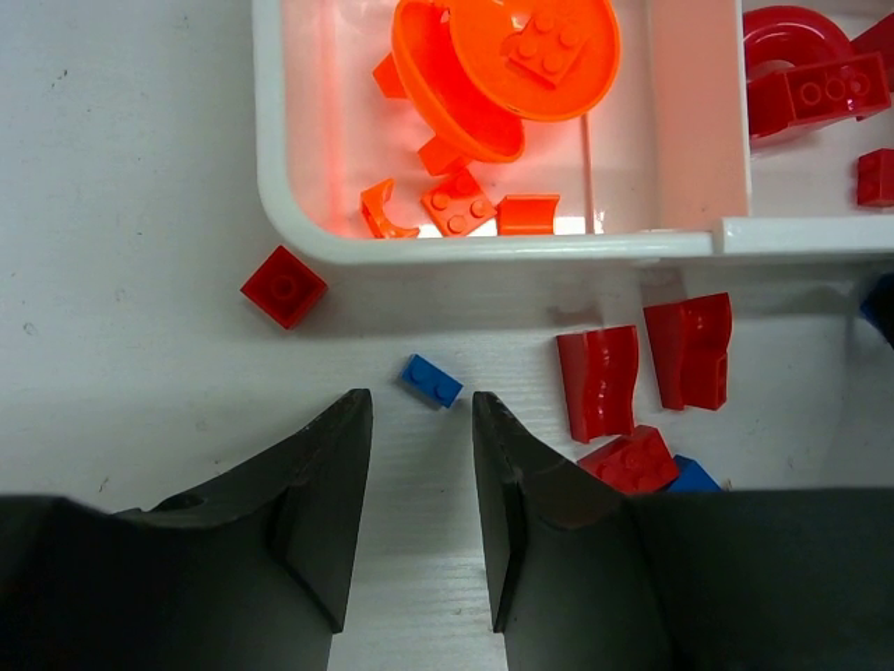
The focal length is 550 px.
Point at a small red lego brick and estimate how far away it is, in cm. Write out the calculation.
Position in the image: (284, 287)
Edges: (260, 267), (309, 310)
Size in the image = sqrt((309 - 260)**2 + (310 - 267)**2) = 65 px
Actual size ~ 1.7 cm
Depth = focal length * actual size / size in the image = 550 * 1.7 / 65 = 14.4 cm
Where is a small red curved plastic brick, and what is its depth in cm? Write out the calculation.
Position in the image: (601, 359)
Edges: (564, 390), (634, 379)
Size in the image = sqrt((634 - 564)**2 + (390 - 379)**2) = 71 px
Actual size ~ 2.0 cm
Depth = focal length * actual size / size in the image = 550 * 2.0 / 71 = 15.5 cm
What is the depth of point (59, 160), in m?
0.145
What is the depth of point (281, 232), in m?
0.095
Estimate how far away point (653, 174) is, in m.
0.164
